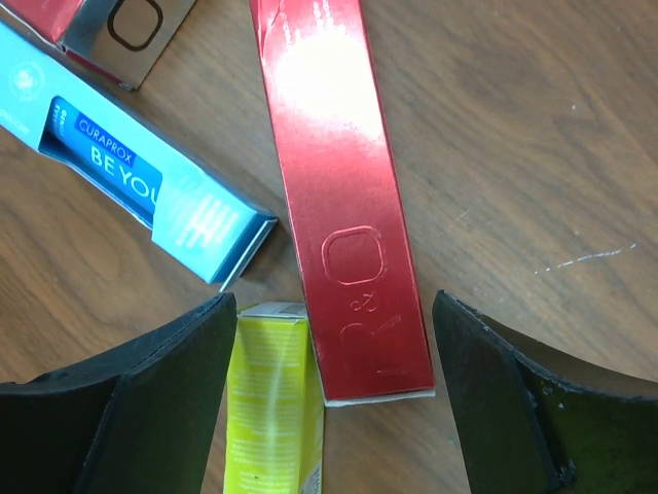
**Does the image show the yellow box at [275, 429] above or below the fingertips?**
below

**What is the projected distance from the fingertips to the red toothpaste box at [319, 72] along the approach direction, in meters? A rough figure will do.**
0.05 meters

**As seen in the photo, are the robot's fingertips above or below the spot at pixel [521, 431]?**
above

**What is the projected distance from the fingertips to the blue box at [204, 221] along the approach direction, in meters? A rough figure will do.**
0.03 meters

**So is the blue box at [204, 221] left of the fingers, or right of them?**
left

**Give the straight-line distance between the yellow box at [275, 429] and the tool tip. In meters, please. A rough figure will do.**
0.05 meters

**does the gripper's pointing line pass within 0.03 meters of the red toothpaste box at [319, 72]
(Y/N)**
N

